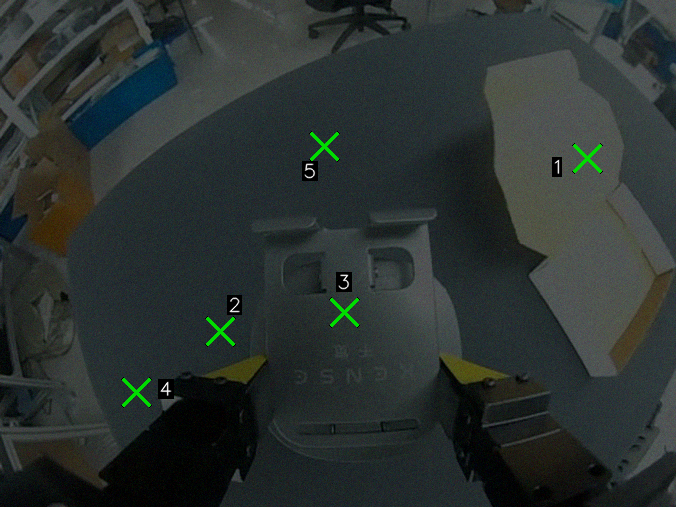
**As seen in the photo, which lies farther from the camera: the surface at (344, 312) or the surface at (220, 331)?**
The surface at (220, 331) is more distant.

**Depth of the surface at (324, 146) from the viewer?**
Its depth is about 34.5 cm.

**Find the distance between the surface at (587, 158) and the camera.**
It's 22.8 cm away.

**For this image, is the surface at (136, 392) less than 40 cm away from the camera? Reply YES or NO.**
YES.

